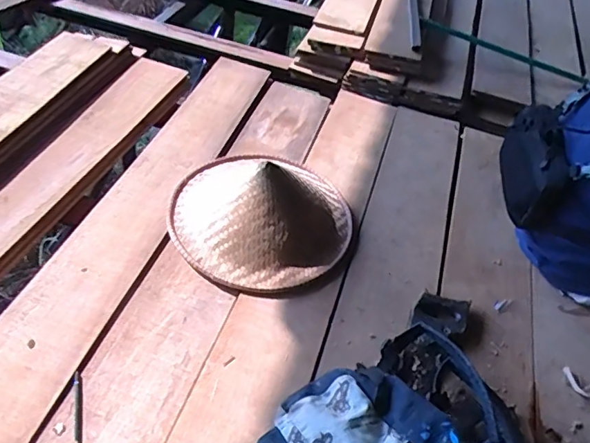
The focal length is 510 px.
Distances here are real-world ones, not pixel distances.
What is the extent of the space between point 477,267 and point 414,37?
85.3cm

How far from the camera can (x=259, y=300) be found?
101.4 cm

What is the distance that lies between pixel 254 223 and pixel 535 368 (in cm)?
60.3

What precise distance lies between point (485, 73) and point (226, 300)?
1208mm

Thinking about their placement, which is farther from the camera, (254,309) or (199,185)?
(199,185)

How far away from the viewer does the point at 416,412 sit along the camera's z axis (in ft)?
2.452

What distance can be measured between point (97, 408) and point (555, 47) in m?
1.944

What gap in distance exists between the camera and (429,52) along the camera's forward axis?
1.715 m

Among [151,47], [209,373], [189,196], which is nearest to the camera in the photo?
[209,373]

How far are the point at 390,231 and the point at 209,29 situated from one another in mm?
1435

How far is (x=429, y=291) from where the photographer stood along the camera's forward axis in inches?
41.65

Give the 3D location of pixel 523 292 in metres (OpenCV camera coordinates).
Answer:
(0.486, 0.151, 1.120)

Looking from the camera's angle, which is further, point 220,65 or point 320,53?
point 320,53

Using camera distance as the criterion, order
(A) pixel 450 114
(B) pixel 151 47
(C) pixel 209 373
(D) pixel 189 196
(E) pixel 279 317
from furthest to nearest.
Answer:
(B) pixel 151 47, (A) pixel 450 114, (D) pixel 189 196, (E) pixel 279 317, (C) pixel 209 373

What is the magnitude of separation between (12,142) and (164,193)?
0.409 metres

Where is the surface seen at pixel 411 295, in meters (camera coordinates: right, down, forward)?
(0.239, 0.151, 1.063)

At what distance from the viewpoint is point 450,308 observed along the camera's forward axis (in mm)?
1043

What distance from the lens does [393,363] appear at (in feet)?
3.076

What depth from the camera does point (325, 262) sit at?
1.086m

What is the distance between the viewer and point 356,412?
73.2 cm

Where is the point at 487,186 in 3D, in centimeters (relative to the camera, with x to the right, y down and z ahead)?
(48.9, -8.9, 133.2)

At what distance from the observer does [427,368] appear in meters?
0.956

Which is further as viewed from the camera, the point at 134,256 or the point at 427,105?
the point at 427,105
